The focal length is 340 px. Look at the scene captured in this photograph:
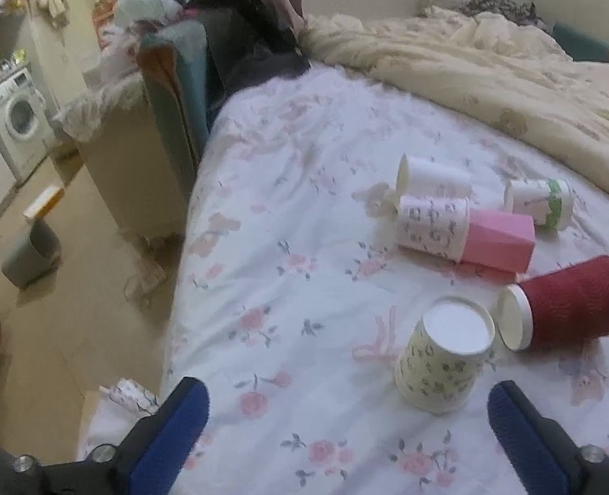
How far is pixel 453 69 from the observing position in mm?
592

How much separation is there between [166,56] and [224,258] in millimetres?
353

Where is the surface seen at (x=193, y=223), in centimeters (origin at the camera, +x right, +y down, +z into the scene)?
(-14.0, -3.3, 41.0)

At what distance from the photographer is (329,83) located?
2.354 ft

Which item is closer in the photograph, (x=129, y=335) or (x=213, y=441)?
(x=213, y=441)

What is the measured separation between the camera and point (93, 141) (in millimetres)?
714

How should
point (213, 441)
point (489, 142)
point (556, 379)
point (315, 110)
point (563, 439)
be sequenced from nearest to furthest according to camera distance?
point (563, 439) < point (213, 441) < point (556, 379) < point (489, 142) < point (315, 110)

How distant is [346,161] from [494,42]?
3.083 feet

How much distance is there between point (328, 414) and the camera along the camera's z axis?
9.17 inches

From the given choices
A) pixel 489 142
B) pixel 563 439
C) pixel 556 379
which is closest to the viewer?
pixel 563 439

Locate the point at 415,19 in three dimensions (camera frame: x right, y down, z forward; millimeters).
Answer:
(414, -969, 1117)

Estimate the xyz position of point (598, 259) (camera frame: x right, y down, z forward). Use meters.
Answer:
(0.283, 0.002, 0.235)

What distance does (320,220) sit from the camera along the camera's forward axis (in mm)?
399

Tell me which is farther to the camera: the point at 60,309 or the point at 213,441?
the point at 60,309

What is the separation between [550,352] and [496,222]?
0.144m

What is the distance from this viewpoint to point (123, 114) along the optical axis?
66.5 cm

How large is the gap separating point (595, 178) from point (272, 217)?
0.533 meters

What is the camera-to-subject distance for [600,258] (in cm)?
23.6

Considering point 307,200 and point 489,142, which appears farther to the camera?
point 489,142

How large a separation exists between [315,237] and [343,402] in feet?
0.629

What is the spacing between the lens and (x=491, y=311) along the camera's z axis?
29.3cm

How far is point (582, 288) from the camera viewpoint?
22.1 cm

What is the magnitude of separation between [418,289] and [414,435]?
148mm
